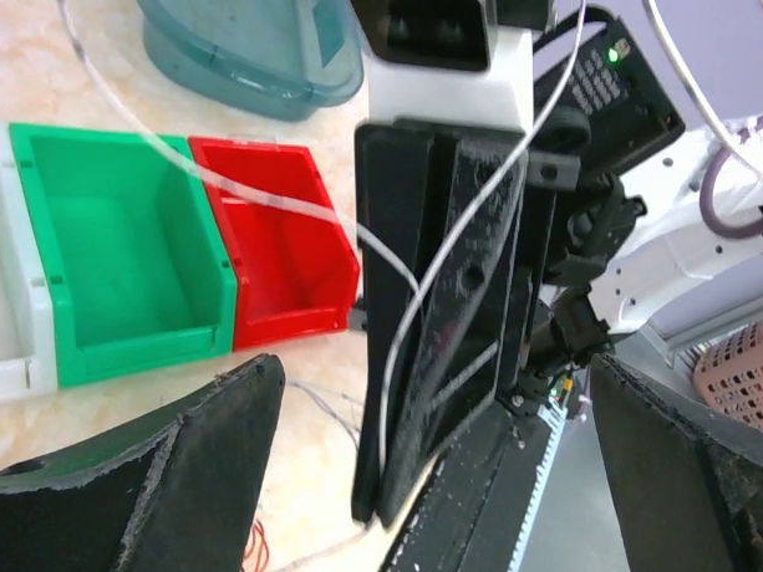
Input: Is the green plastic bin near (x=132, y=254) thinner than 30 cm across? Write 1 for yes and 0 for no.
Output: 1
Input: which way does the pink basket near (x=752, y=382) need to move to get to the green plastic bin near (x=132, y=254)? left or right?
Output: left
Input: For moving the green plastic bin near (x=132, y=254) to the pink basket near (x=752, y=382), state the direction in the image: up or down.
Output: down
